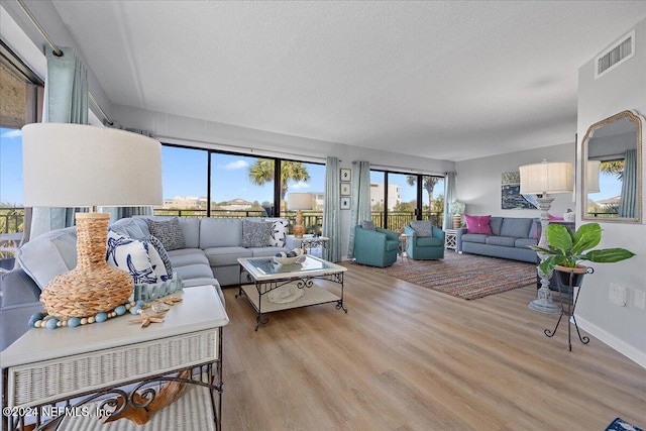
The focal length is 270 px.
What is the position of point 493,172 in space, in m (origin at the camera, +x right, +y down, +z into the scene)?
(4.22, -1.08, 6.57)

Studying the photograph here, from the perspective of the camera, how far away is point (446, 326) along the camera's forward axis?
7.80 feet

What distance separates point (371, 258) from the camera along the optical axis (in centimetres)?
485

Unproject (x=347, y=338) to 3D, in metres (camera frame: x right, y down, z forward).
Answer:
(0.20, 1.00, 2.15)

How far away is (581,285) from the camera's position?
2385 mm

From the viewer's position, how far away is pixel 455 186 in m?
7.34

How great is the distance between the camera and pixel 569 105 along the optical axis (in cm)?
342

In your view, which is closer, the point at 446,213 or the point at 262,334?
the point at 262,334

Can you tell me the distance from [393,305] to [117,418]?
244 centimetres

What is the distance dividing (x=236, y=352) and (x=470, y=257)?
5455mm

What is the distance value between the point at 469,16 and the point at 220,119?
3.44m

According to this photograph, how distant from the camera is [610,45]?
2160 millimetres

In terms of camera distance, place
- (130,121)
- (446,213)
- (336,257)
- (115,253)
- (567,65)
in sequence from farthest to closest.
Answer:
(446,213)
(336,257)
(130,121)
(567,65)
(115,253)

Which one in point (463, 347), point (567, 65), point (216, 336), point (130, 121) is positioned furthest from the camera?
point (130, 121)

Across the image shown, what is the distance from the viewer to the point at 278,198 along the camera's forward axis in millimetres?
4941

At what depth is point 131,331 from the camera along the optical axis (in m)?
0.90

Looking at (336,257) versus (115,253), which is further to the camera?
(336,257)

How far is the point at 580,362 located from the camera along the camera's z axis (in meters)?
1.81

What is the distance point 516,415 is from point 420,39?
2573 millimetres

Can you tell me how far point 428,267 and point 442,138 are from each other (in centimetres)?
246

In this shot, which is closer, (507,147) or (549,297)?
(549,297)

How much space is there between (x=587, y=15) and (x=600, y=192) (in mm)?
1347

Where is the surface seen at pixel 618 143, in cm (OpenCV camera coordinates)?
(230, -56, 206)
